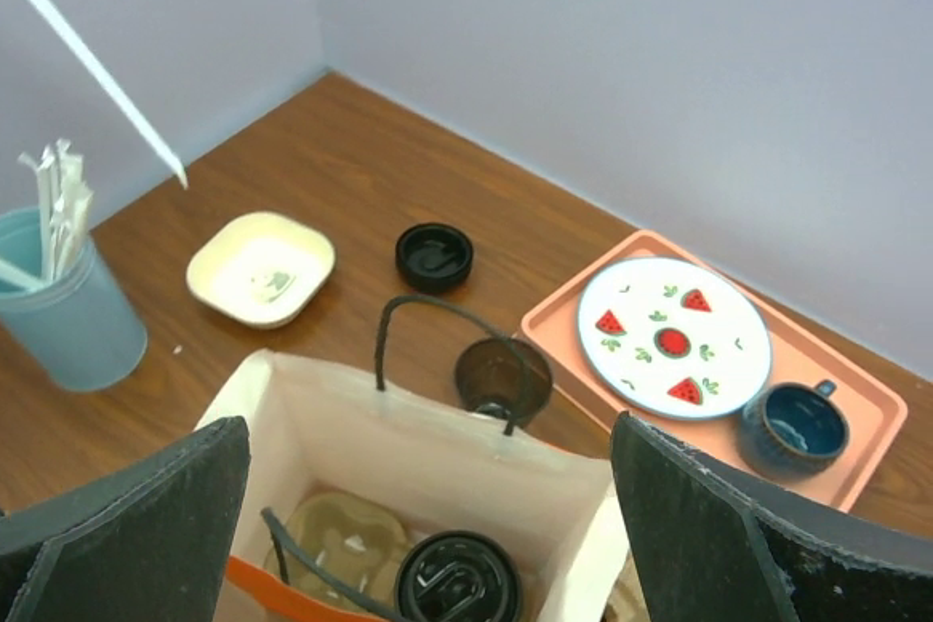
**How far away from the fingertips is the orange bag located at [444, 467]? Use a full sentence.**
Distance from the claw tips to the orange bag located at [444, 467] is estimated at 276 millimeters.

